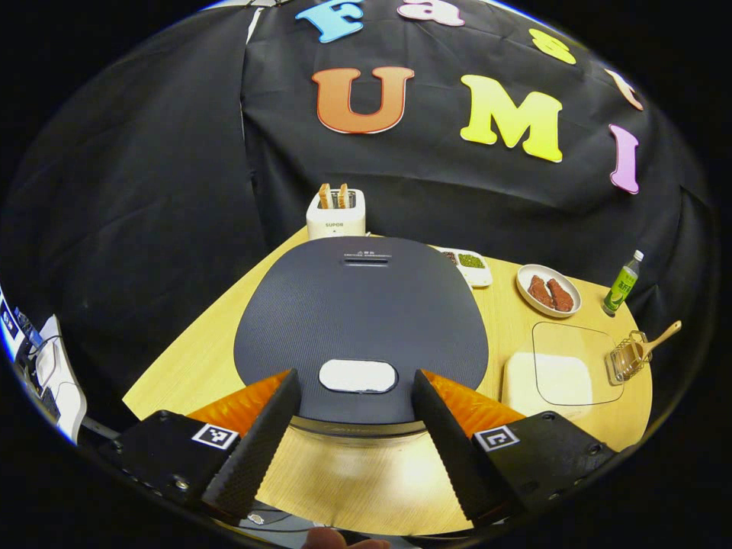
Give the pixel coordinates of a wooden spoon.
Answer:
(657,341)

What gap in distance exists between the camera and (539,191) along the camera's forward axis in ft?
1.905

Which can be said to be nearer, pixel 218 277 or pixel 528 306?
pixel 528 306

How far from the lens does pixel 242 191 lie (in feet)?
2.477

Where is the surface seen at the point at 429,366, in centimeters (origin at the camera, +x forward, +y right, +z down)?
(15.2, 4.4, 7.1)

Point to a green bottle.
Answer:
(623, 284)

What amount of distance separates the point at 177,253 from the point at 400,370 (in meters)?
0.795

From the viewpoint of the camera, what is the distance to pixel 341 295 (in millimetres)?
210

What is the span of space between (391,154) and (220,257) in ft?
2.315

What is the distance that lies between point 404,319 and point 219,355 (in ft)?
1.135

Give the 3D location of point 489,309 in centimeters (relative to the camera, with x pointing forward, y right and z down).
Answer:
(44.7, 25.1, 8.0)

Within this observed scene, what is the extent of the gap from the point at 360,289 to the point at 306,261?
7.5cm

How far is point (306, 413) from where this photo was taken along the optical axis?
12.4 cm

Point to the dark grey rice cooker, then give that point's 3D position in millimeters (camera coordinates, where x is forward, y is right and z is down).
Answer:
[360, 320], at (187, -4, 41)

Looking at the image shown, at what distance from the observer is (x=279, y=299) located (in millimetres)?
205

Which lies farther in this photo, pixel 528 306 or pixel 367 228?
pixel 367 228

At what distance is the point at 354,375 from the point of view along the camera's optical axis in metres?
0.147

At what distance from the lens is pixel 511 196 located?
0.626m

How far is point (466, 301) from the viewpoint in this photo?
0.659 feet

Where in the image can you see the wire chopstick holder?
(625,358)

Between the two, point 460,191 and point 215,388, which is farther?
point 460,191
